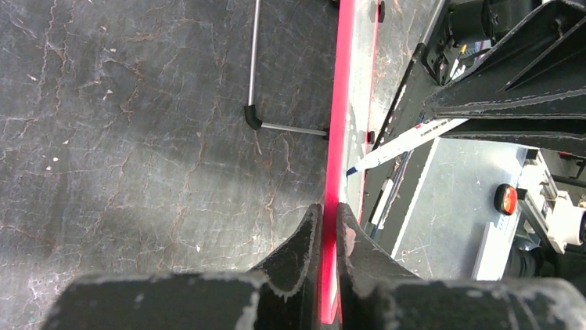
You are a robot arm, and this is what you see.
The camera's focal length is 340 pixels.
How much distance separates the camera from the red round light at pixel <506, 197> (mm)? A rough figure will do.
738 mm.
